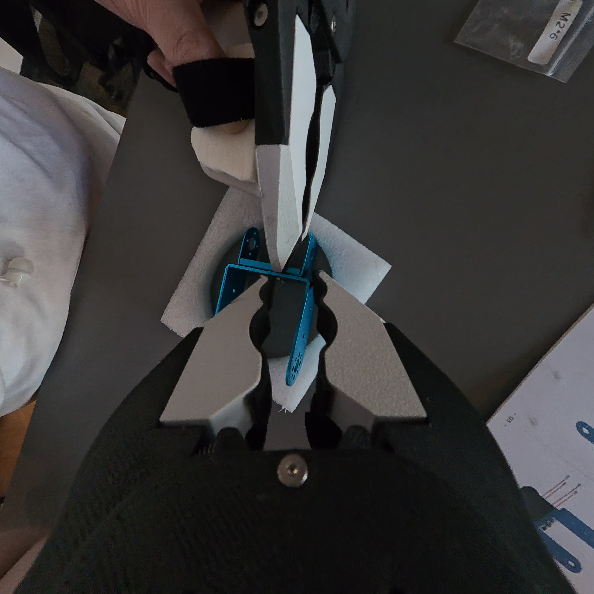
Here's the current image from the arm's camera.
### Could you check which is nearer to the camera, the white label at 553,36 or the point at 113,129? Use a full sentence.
From the camera's viewpoint, the closer of the white label at 553,36 and the point at 113,129 is the white label at 553,36.

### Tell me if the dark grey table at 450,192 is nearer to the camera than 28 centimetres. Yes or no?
Yes.

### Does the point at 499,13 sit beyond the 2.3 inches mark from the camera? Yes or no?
Yes.

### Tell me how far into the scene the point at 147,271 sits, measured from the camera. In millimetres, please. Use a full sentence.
The camera is separated from the point at 147,271 by 198 millimetres.

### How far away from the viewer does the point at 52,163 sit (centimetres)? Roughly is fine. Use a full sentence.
The camera sees the point at 52,163 at a depth of 20 centimetres.

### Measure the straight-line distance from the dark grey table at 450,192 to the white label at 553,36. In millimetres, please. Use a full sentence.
Taking depth into account, the dark grey table at 450,192 and the white label at 553,36 are 86 millimetres apart.

